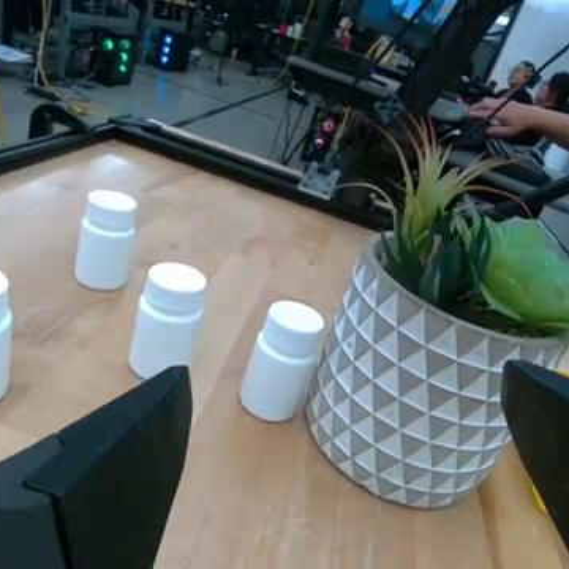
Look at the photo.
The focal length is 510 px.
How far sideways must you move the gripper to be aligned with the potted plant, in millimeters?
76 right

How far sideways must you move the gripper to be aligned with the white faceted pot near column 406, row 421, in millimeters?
49 right

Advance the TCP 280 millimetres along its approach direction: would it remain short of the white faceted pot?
No

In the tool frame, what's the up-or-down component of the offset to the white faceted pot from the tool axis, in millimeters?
106 down

